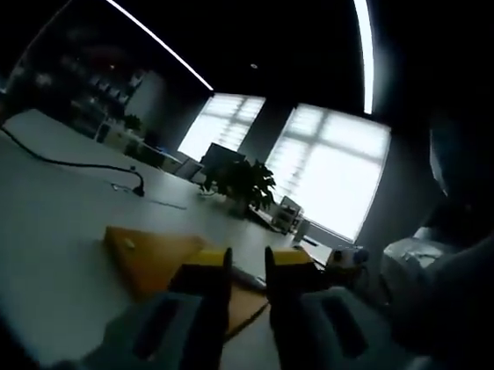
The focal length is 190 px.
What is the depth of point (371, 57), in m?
1.320
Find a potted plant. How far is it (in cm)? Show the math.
Pixel: (246, 184)
Endpoints: (231, 162), (245, 210)
Size in the image = sqrt((245 - 231)^2 + (210 - 162)^2) = 50 px
Actual size ≈ 32.2 cm
Depth = focal length * actual size / size in the image = 190 * 32.2 / 50 = 122.4 cm
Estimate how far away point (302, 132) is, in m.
3.137
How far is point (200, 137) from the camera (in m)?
4.435
